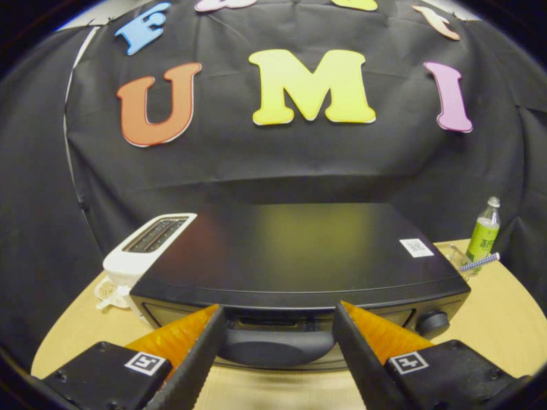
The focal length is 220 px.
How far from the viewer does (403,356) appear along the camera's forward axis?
0.184 ft

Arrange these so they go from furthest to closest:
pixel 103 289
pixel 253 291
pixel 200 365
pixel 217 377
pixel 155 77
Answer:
pixel 155 77 > pixel 103 289 > pixel 217 377 > pixel 253 291 > pixel 200 365

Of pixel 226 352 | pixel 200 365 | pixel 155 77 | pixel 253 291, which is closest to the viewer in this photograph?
pixel 200 365

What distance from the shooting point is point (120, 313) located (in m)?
0.310

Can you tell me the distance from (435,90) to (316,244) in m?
0.732

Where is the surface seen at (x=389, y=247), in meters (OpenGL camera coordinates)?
(0.124, -0.050, -0.208)

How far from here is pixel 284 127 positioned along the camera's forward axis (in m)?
0.575

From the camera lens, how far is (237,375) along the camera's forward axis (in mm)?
209

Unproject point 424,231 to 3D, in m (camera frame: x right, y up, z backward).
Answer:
(0.510, -0.090, -0.615)

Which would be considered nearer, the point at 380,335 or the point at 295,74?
the point at 380,335

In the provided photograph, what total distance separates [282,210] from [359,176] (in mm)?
359

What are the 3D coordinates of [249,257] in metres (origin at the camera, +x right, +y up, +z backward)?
(-0.024, -0.060, -0.215)

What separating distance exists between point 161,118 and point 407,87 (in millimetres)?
769

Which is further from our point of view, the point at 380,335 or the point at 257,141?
the point at 257,141

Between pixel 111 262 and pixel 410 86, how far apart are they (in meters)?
0.890

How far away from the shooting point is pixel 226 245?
0.242 meters

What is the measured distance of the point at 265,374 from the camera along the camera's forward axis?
212 millimetres

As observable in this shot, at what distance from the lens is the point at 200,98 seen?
55.4 centimetres

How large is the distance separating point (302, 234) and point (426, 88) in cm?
70.2

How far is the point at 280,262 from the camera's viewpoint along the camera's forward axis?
0.665 feet

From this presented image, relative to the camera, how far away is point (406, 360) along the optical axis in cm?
5.2

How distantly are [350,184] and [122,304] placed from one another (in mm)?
663

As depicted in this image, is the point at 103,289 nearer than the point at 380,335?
No
